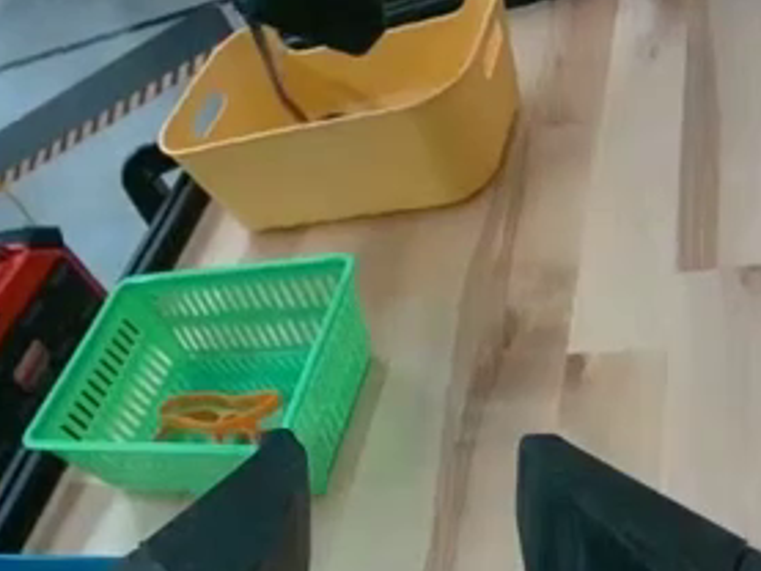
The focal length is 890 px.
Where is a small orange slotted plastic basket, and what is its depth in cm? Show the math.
Position in the image: (396, 144)
Endpoints: (183, 164), (516, 67)
Size in pixels = √((516 - 183)² + (164 - 67)²) = 347 px
Real size ≈ 19.7 cm
Distance from the camera = focal length × real size / size in pixels = 890 × 19.7 / 347 = 50.5 cm
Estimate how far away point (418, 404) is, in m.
0.413
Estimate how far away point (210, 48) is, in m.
3.097
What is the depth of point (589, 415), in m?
0.368
